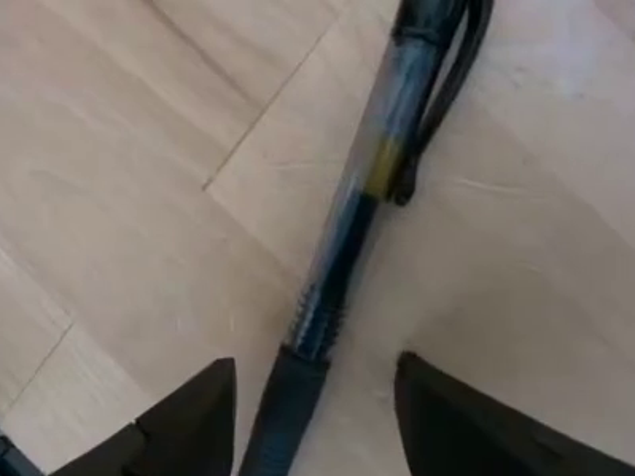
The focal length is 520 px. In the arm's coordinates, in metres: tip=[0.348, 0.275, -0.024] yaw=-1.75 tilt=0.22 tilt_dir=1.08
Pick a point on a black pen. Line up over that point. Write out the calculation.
Black pen: at (400, 121)
Going straight down, the gripper lands at: (315, 377)
Error right in the image: about 0.014 m
Error up in the image: about 0.051 m
Image right, in the arm's axes = (cos(yaw), sin(yaw)) = (cos(-1.75), sin(-1.75)) = (-0.178, -0.984)
Image up, in the arm's axes = (-sin(yaw), cos(yaw)) = (0.984, -0.178)
Move = error right * image right + error up * image up = 0.014 * (-0.178, -0.984) + 0.051 * (0.984, -0.178) = (0.048, -0.023) m
Goal = tip + move = (0.348, 0.275) + (0.048, -0.023) = (0.396, 0.252) m
Distance to move = sqrt(0.048^2 + (-0.023)^2) = 0.053 m
Already lined up (within 0.02 m)? 0.053 >= 0.02, so no
